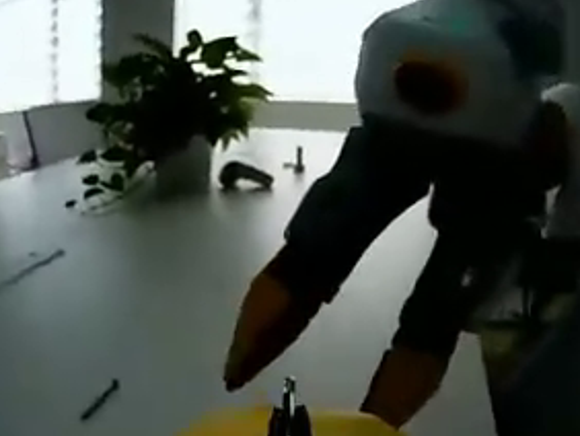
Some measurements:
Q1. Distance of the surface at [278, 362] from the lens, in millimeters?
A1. 373 millimeters

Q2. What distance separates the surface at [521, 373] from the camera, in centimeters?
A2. 29.7 centimeters

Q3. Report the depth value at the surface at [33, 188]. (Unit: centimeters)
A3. 99.1 centimeters

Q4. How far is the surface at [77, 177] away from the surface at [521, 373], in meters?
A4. 1.150 meters

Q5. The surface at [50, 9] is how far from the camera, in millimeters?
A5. 2957 millimeters

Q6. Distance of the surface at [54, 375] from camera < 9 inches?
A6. No

